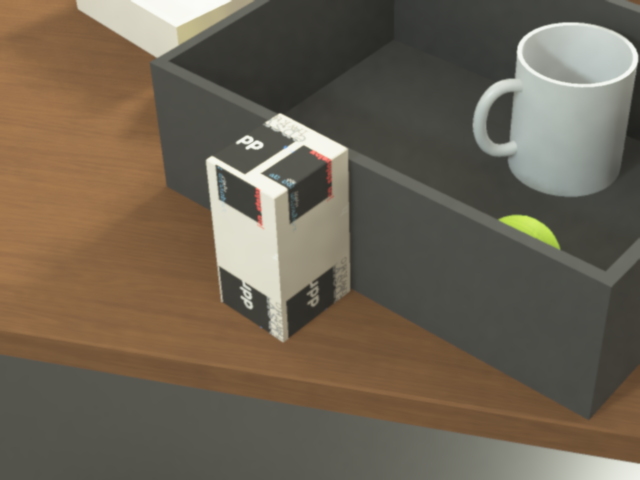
Any idea how far the point at (x=493, y=291) is from the mug @ (x=565, y=117)? Answer in centimetres.
Answer:
19.5
Please report the distance between the lens and the mug @ (x=565, y=117). Answer in centimetres.
Answer:
95.3
Quick check: how far is the box @ (x=281, y=225) from the point at (x=595, y=5)? Answer in centimetres.
Answer:
36.0
Guess how far the box @ (x=281, y=225) is from the lens. Answer in centimetres.
Answer:
82.3
How far away from the viewer does the point at (x=111, y=202) sit? Answer in centimetres.
Answer:
101.6
Does the point at (x=507, y=35) appear closer to the camera than the point at (x=493, y=291) in this picture?
Answer:
nope
Please identify which of the point at (x=595, y=5) and the point at (x=637, y=256) is nearest the camera.
Answer:
point at (x=637, y=256)
If you stretched a string from the point at (x=111, y=202) straight to the point at (x=441, y=44), how long would it be? Answer in centimetres.
Answer:
34.4
